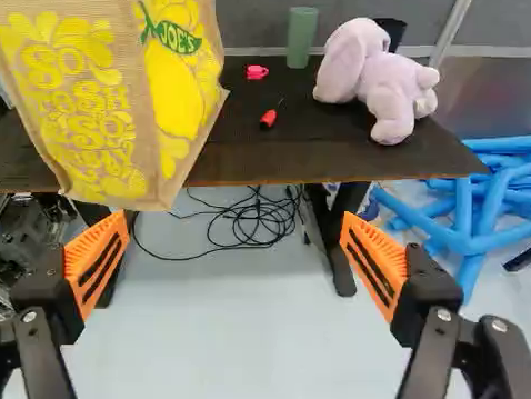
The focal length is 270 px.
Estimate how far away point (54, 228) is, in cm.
106.0
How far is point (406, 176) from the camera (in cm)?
51.4
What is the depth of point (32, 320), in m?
0.102
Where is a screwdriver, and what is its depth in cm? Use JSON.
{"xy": [267, 119], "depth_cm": 61.5}
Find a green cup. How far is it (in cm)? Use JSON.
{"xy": [302, 17], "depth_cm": 77.0}
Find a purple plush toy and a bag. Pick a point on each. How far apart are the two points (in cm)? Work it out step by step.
Purple plush toy: pixel (359, 69), depth ≈ 58.2 cm
Bag: pixel (109, 58), depth ≈ 26.8 cm
Gap in the image plane ≈ 41.1 cm
Depth gap = 58.2 − 26.8 = 31.4 cm
Total distance = √(gap in the image plane² + depth gap²) = √(41.1² + 31.4²) = 51.7 cm
